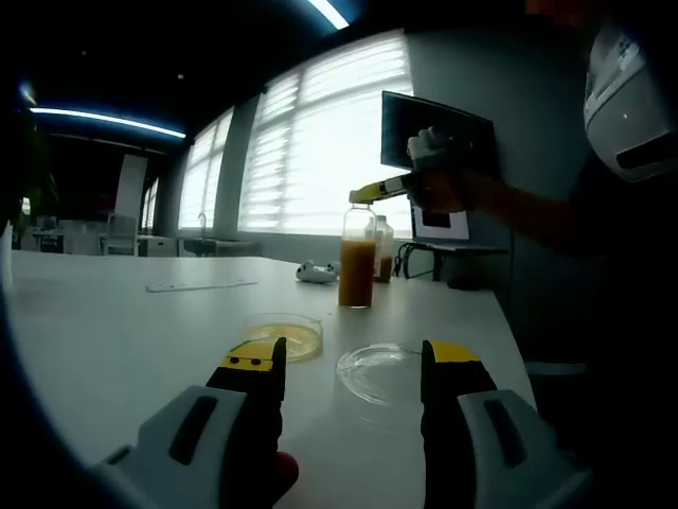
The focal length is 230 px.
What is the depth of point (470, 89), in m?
1.047
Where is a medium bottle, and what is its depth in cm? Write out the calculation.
Location: (358, 239)
Endpoints: (342, 254), (374, 256)
Apparent size = √((374 − 342)² + (256 − 254)²) = 32 px
Real size ≈ 6.2 cm
Depth = focal length × real size ÷ apparent size = 230 × 6.2 ÷ 32 = 44.6 cm
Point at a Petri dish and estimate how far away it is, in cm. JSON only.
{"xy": [302, 331], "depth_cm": 28.4}
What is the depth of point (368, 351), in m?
0.242
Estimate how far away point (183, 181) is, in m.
3.319
